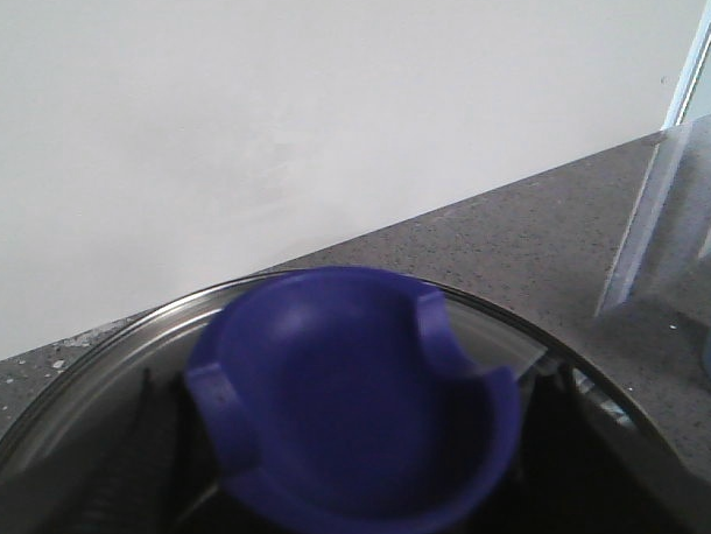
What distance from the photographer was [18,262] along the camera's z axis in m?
0.335

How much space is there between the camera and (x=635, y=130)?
0.630 metres

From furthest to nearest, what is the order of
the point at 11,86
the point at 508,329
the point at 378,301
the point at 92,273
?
the point at 92,273
the point at 11,86
the point at 508,329
the point at 378,301

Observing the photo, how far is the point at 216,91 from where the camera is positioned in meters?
0.344

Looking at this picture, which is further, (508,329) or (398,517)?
(508,329)

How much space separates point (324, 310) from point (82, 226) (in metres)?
0.271

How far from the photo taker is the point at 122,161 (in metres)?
0.336

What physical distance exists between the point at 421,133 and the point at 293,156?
4.55 inches

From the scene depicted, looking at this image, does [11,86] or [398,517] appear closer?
[398,517]

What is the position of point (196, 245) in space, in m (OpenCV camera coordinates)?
(-0.110, -0.015, 0.396)

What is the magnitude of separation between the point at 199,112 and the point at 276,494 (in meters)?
0.297

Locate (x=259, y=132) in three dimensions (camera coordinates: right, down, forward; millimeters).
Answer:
(-63, -89, 375)

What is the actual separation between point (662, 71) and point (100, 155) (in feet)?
1.838

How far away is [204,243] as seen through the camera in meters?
0.398

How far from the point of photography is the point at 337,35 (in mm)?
369

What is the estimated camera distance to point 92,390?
166 mm

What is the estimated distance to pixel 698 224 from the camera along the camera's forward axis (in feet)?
1.631

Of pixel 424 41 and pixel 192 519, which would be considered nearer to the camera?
pixel 192 519

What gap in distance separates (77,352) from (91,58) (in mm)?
181

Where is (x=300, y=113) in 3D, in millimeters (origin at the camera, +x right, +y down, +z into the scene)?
(-37, -104, 384)

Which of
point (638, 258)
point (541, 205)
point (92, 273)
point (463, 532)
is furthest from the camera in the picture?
point (541, 205)

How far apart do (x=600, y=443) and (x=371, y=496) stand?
0.038m

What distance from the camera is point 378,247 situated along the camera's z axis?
0.463m
